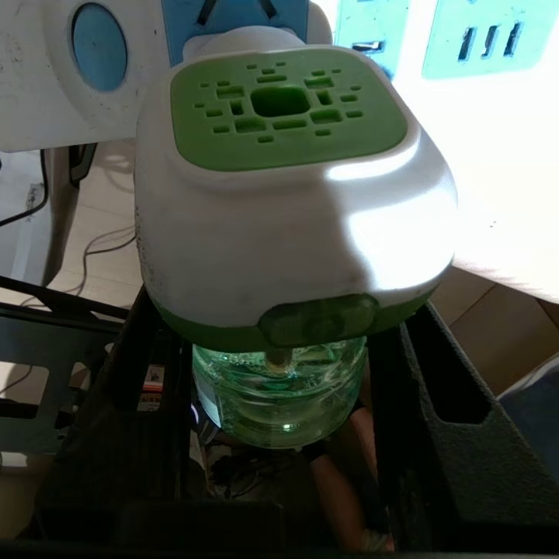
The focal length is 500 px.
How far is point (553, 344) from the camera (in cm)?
120.7
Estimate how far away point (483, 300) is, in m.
1.410
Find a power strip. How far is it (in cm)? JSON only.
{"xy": [47, 85], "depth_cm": 12.5}
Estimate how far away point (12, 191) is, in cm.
75.2
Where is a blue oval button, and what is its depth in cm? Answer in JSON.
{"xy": [98, 46], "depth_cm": 12.0}
